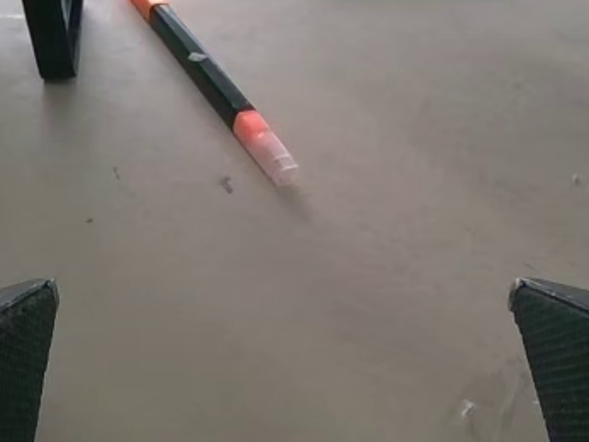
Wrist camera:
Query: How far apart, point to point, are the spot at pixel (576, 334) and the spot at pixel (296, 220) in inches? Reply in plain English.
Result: Estimated: 5.6 inches.
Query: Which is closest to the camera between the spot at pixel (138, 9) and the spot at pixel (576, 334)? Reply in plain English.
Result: Looks like the spot at pixel (576, 334).
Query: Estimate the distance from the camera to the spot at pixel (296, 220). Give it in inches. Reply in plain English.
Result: It's 8.8 inches away.
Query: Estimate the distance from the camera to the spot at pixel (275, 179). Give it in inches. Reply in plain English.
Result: Somewhere near 9.1 inches.
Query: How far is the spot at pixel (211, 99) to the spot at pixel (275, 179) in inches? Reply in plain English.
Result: Estimated: 2.0 inches.
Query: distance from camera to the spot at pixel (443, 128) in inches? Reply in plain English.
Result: It's 11.3 inches away.
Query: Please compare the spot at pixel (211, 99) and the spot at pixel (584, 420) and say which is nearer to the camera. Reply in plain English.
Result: Looks like the spot at pixel (584, 420).
